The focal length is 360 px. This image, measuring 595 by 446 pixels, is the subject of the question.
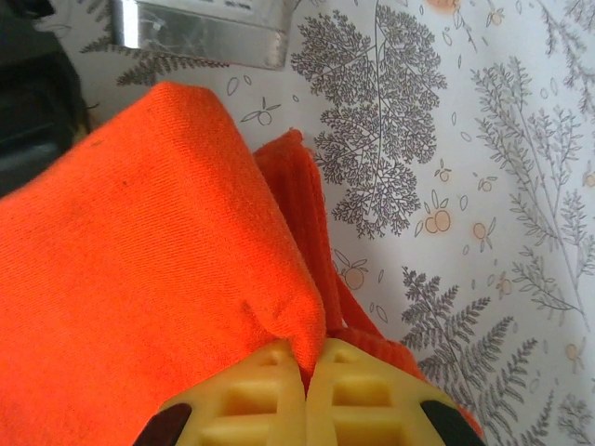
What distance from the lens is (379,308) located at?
0.572 ft

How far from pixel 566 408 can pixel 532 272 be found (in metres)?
0.07

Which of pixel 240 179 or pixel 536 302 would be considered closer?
pixel 240 179

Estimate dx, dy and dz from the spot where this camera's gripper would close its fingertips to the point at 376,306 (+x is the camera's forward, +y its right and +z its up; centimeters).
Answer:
(8.0, 3.5, -0.4)

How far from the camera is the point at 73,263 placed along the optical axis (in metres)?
0.09

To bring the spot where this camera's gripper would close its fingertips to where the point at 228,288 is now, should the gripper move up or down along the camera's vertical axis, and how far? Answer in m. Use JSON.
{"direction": "up", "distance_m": 0.019}

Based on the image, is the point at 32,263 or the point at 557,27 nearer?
the point at 32,263

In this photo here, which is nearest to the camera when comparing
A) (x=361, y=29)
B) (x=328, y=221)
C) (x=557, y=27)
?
(x=328, y=221)

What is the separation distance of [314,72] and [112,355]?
0.15m

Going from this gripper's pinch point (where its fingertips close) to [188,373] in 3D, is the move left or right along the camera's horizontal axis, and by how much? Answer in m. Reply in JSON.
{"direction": "left", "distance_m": 0.034}

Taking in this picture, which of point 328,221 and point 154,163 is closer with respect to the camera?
point 154,163

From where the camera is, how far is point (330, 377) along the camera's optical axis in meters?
0.07

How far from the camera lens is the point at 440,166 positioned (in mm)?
196

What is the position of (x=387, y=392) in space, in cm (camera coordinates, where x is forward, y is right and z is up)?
(6.9, 1.7, -3.2)

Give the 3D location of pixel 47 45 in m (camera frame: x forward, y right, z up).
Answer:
(0.097, -0.068, 0.048)

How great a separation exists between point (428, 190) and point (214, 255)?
14.0 cm

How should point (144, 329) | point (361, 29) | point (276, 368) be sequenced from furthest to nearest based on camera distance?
point (361, 29), point (144, 329), point (276, 368)

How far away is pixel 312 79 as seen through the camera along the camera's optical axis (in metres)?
0.18

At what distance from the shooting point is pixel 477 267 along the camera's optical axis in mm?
194

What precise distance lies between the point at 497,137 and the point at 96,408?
0.23 meters

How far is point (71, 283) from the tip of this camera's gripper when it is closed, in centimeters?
6.6

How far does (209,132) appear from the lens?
0.08 m

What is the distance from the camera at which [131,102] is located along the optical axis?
0.510ft

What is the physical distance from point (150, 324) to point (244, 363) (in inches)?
1.51

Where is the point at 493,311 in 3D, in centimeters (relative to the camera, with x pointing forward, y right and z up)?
(19.3, 10.3, -4.8)

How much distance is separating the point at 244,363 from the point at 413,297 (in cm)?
12.3

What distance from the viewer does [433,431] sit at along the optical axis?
55 millimetres
